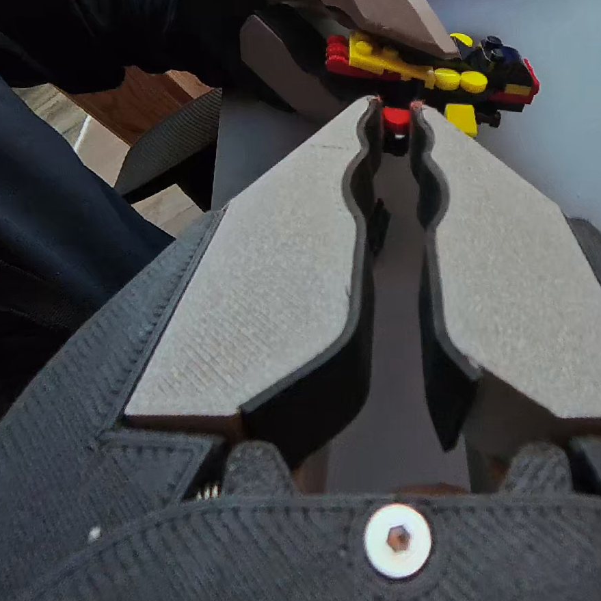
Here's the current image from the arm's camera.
Compute the depth of pixel (27, 270) in camera coordinates.
(A) 61.0 centimeters
(B) 30.0 centimeters
B
More than 96 centimeters between the camera and pixel (157, 179)?
(A) Yes
(B) No
B
In this picture, how far from the camera is pixel (541, 448)?
(A) 1.4 centimeters
(B) 6.3 centimeters
(C) 3.0 centimeters
B
What's the range from the camera to pixel (0, 21)?
(A) 35.8 centimeters
(B) 20.5 centimeters
(C) 11.7 centimeters
(D) 62.7 centimeters
A
